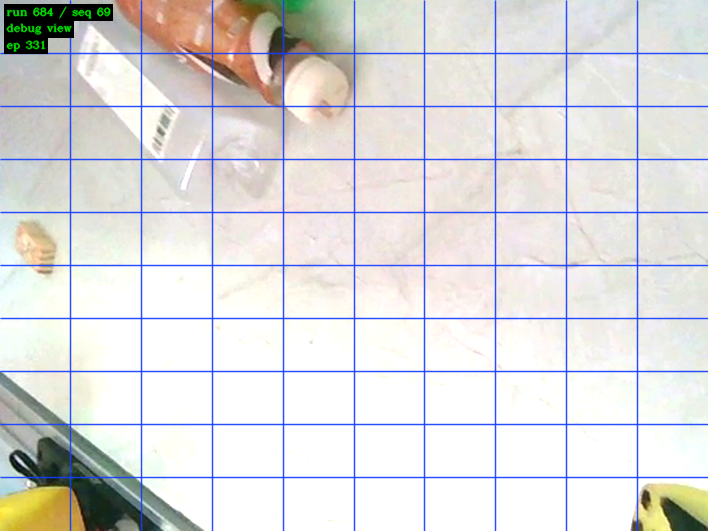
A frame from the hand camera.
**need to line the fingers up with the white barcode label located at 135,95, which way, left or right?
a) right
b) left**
b

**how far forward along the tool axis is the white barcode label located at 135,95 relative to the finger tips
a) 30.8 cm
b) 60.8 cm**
a

